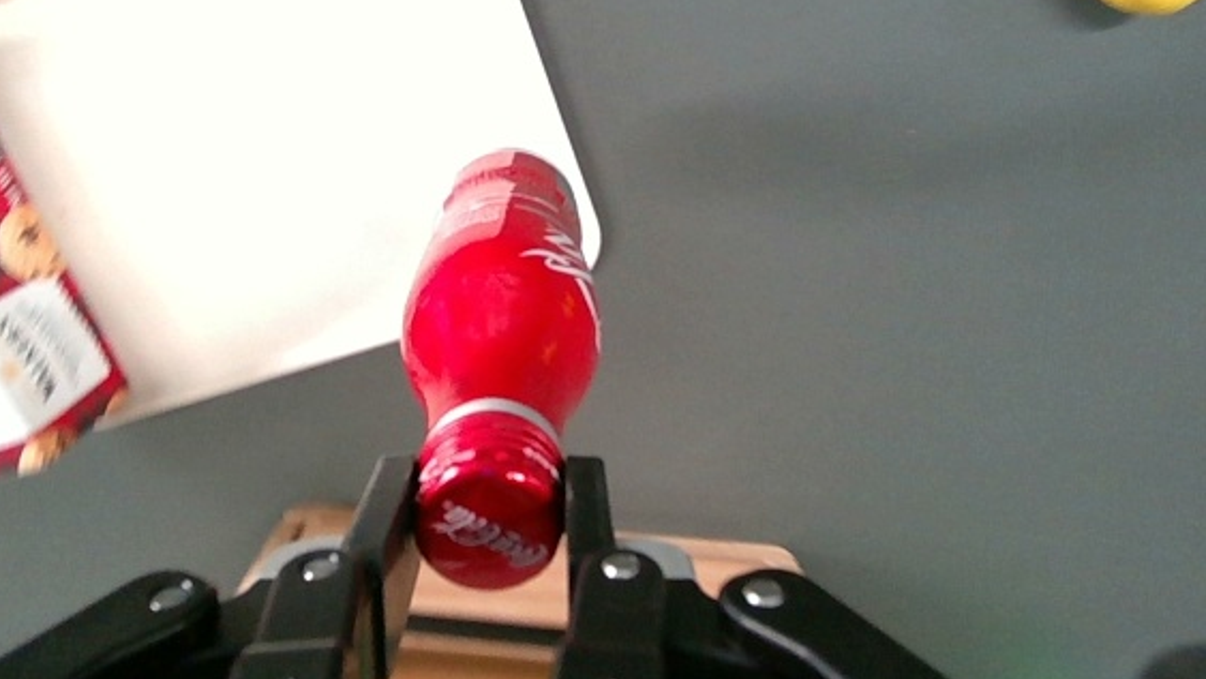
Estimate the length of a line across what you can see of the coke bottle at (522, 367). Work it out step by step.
True size ≈ 4.2 cm
Opposite edges: (411, 377), (598, 361)
Apparent size = √((598 - 411)² + (377 - 361)²) = 188 px
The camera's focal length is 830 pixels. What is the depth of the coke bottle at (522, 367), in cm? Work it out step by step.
Depth = focal length · true size / apparent size = 830 · 4.2 / 188 = 18.5 cm
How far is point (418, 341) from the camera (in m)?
0.181
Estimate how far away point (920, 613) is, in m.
0.516
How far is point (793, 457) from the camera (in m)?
0.487
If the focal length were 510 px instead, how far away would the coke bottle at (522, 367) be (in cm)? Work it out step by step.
Depth = focal length · true size / apparent size = 510 · 4.2 / 188 = 11.4 cm
